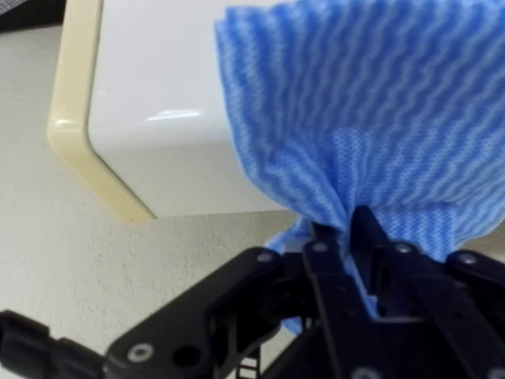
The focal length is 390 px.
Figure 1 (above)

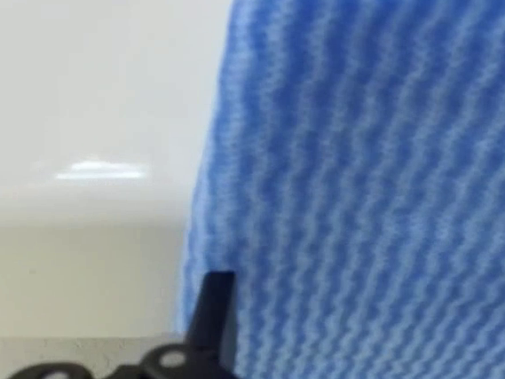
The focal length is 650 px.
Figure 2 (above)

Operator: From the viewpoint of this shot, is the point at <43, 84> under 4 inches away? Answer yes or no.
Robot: no
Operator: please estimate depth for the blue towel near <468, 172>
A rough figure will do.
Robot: around 6 inches
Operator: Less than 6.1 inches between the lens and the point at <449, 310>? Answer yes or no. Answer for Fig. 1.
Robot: yes
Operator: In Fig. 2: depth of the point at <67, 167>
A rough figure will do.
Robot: around 7 inches
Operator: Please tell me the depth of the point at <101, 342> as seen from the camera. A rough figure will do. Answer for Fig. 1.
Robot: around 14 inches
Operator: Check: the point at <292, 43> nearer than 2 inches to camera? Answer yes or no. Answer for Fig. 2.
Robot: no
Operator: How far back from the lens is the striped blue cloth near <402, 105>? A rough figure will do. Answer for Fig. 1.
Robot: around 5 inches
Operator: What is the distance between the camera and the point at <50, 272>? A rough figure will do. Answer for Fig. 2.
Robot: around 8 inches
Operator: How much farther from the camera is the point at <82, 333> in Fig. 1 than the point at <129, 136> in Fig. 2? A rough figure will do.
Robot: 7 inches
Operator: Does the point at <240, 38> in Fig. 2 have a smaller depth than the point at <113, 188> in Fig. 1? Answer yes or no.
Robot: yes
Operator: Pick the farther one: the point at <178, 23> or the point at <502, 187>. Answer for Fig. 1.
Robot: the point at <178, 23>
